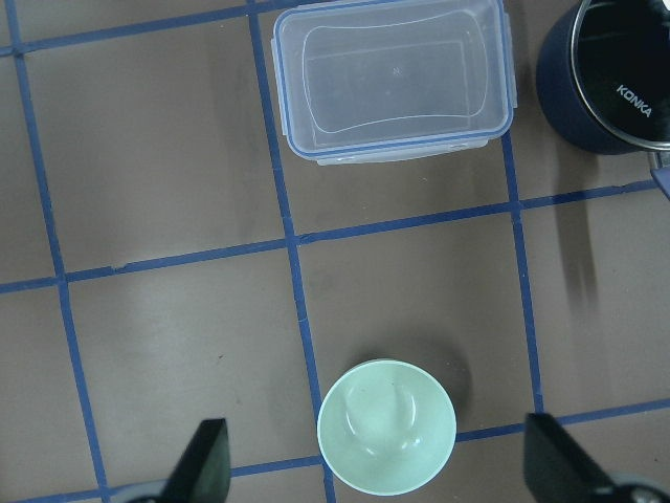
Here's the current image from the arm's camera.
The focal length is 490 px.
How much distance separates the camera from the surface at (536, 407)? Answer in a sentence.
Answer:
It's 0.524 m away.
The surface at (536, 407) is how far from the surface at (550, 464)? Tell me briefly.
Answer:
Around 0.441 m, point to point.
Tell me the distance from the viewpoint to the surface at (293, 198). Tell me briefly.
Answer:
Looks like 0.506 m.
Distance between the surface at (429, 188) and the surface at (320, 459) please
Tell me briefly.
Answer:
Roughly 0.314 m in a straight line.
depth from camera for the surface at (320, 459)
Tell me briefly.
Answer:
Roughly 0.528 m from the viewpoint.
